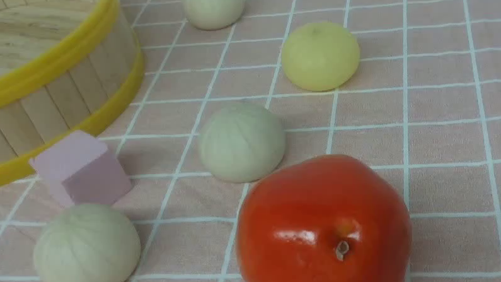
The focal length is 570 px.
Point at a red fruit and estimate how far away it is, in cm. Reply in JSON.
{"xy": [325, 240], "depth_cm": 21.6}
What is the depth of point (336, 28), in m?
0.39
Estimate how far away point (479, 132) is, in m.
0.35
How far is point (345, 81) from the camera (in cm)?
39.9
